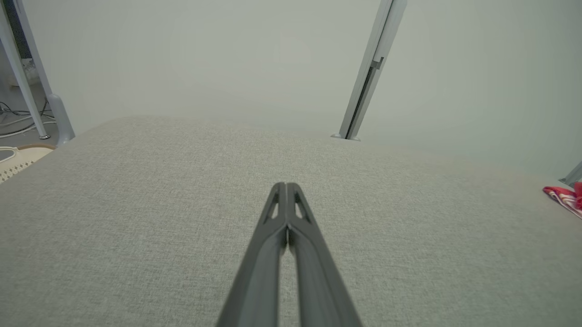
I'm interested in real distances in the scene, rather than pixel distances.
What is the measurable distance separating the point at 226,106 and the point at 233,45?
0.186m

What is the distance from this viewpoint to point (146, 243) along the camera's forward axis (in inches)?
7.74

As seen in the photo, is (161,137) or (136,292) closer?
(136,292)

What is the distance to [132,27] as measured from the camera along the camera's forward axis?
23.82 inches

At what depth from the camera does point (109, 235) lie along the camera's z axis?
197 mm

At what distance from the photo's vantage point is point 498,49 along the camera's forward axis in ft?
2.152

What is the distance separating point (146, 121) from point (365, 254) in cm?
43.0

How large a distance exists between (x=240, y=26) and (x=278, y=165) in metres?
0.509

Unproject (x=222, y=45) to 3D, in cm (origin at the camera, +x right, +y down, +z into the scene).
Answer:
(-20.2, -37.1, 64.3)

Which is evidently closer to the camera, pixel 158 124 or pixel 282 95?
pixel 158 124

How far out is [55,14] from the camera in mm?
570

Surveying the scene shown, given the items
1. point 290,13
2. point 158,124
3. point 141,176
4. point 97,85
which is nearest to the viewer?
point 141,176

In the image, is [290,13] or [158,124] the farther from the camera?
[290,13]

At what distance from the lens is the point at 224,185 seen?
272 mm

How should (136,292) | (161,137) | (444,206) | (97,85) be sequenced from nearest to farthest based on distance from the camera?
(136,292), (444,206), (161,137), (97,85)

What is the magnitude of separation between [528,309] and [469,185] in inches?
8.73

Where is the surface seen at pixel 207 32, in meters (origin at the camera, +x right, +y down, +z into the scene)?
(-0.239, -0.397, 0.623)

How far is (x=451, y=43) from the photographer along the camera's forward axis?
64.9cm

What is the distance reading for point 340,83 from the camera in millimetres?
716

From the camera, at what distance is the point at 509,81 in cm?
70.9

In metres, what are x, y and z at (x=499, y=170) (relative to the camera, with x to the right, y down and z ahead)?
(0.461, -0.005, 0.481)

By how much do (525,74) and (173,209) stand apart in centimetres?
107.2

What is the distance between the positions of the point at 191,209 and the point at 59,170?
188 millimetres
